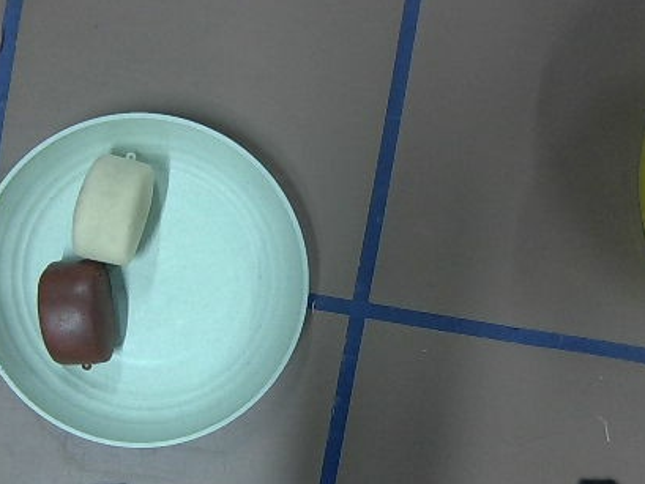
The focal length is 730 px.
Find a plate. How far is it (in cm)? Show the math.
Location: (212, 294)
Opposite edges: (21, 398), (258, 162)
Size in pixels = √((258 − 21)² + (398 − 162)²) = 334 px
Physical size ≈ 20.3 cm
Distance from the camera = focal length × physical size ÷ size in pixels = 730 × 20.3 ÷ 334 = 44.4 cm
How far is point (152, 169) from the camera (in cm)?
44.7
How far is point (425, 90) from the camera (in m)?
0.46
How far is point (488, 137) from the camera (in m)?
0.46
